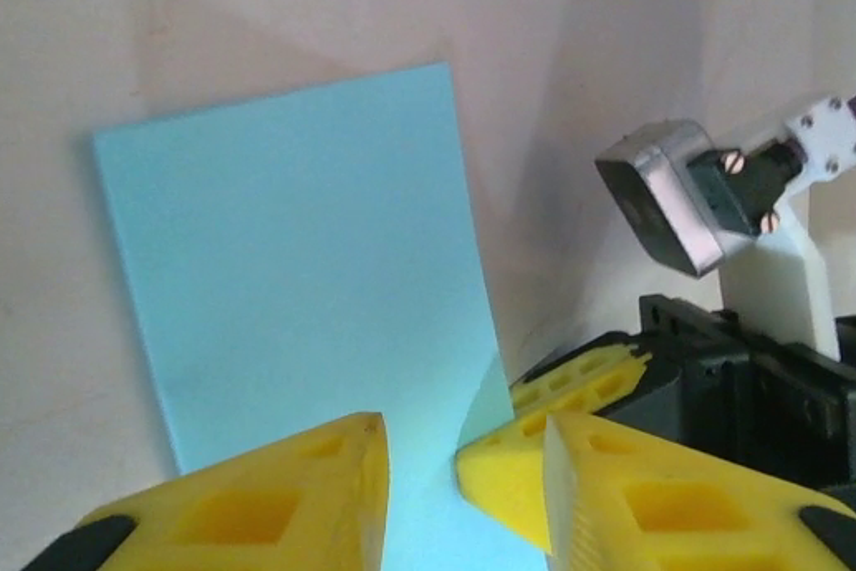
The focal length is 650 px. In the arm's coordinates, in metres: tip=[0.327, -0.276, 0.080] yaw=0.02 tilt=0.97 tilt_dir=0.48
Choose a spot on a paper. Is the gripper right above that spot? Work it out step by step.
Paper: pixel (297, 252)
Where the gripper would land: (218, 363)
Offset right in the picture ≈ 0.020 m
Offset up in the picture ≈ 0.021 m
Picture right, in the arm's axes = (cos(yaw), sin(yaw)) = (cos(0.02), sin(0.02)) = (1.000, 0.020)
Picture up, in the arm's axes = (-sin(yaw), cos(yaw)) = (-0.020, 1.000)
Move = offset right * picture right + offset up * picture up = 0.020 * (1.000, 0.020) + 0.021 * (-0.020, 1.000) = (0.020, 0.021) m
Goal = tip + move = (0.327, -0.276) + (0.020, 0.021) = (0.347, -0.255) m
Length of the move = sqrt(0.020^2 + 0.021^2) = 0.029 m
Lined up (within 0.02 m)? 0.029 >= 0.02, so no
